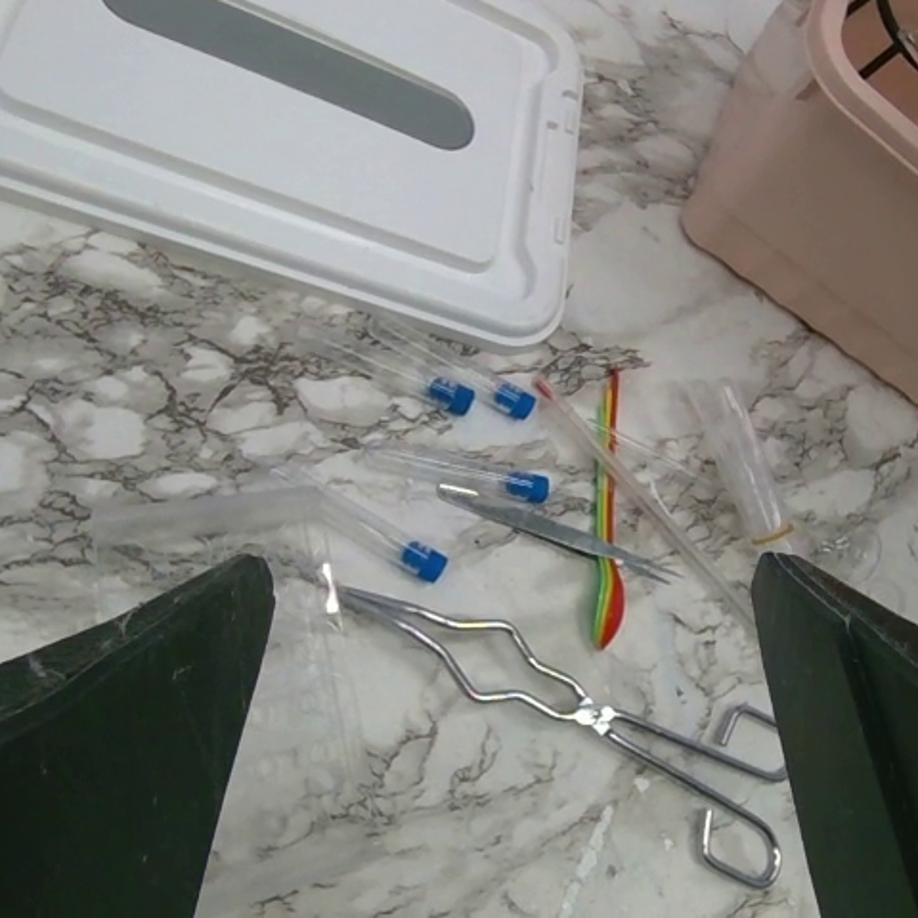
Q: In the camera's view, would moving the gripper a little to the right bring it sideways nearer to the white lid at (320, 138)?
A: no
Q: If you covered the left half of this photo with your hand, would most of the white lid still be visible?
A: no
